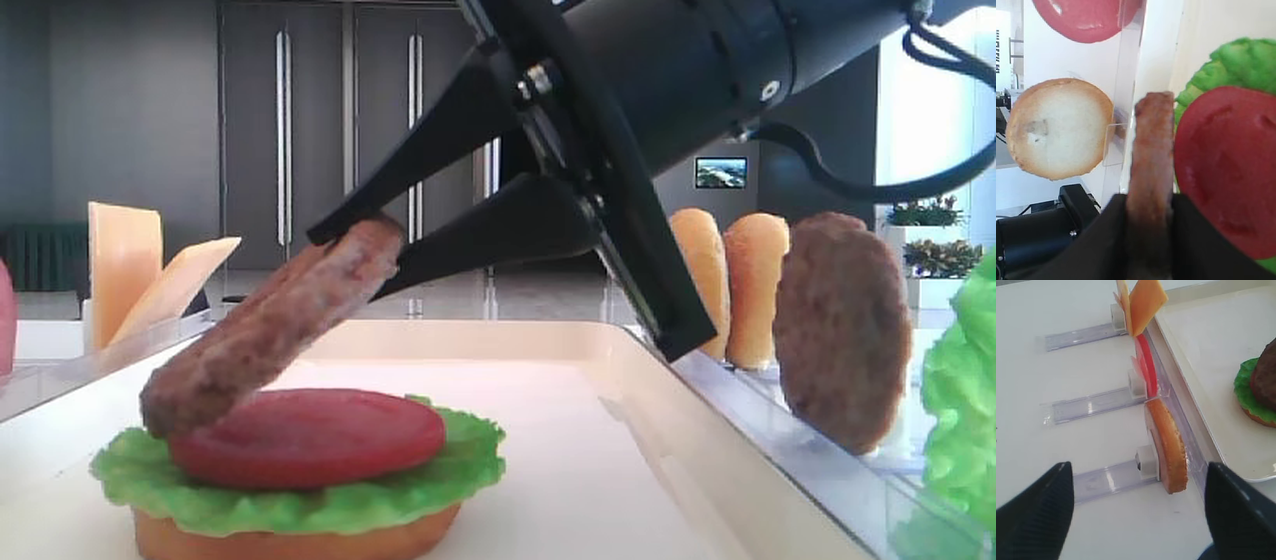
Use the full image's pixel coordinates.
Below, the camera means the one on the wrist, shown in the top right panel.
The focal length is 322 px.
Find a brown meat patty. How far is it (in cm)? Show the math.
Pixel: (1152, 152)
Edges: (1126, 202), (1171, 202)
Size in the image = 1171 - 1126 = 45 px
Physical size: about 1.4 cm
Depth = focal length * physical size / size in the image = 322 * 1.4 / 45 = 10.0 cm
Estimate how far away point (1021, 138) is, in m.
0.266
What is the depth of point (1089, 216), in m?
0.418
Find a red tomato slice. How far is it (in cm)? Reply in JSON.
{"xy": [1251, 172], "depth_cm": 14.6}
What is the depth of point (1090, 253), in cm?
7.8
